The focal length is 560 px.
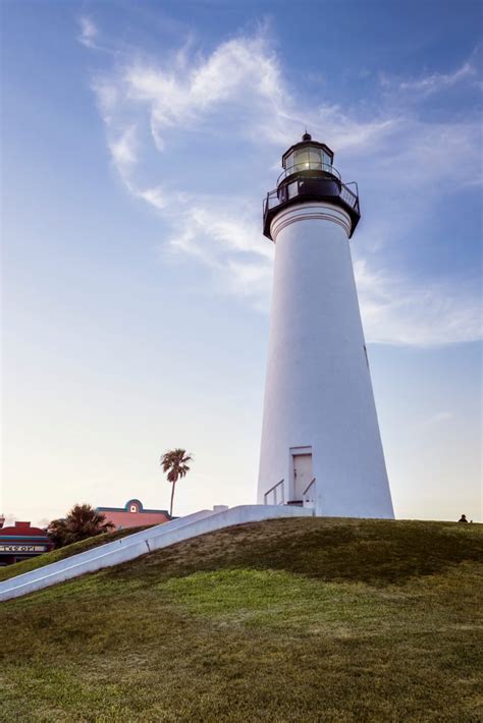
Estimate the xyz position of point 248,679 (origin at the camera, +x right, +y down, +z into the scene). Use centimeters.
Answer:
(8, 362, 641)

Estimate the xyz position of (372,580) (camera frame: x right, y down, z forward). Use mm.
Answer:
(2552, 4279, 10977)

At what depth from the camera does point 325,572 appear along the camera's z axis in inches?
461

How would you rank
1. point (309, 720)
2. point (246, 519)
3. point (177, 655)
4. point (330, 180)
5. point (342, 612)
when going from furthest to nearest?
point (330, 180)
point (246, 519)
point (342, 612)
point (177, 655)
point (309, 720)

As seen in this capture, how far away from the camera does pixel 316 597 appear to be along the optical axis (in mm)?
10180

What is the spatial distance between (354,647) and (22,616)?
7376mm

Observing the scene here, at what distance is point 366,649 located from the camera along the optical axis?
7117mm

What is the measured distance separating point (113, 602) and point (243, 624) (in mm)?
3701

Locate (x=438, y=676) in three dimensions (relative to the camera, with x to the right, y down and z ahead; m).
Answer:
(2.12, 3.39, 6.06)

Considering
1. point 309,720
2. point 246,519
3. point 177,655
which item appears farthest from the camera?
point 246,519

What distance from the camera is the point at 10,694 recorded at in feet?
22.0

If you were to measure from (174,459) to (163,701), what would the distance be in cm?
5838

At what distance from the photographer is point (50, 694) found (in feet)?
21.7

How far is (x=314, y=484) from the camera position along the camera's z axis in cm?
2002

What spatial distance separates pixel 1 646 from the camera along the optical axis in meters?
9.27

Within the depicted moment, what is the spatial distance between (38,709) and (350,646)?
12.5 feet

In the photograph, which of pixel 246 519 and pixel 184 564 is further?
pixel 246 519

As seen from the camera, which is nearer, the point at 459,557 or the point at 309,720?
the point at 309,720

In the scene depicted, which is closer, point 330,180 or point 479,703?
point 479,703

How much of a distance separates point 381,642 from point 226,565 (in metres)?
6.25

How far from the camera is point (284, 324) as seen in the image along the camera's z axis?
23.0 m

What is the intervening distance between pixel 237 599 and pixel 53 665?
3768mm

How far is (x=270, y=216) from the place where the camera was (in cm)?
2512
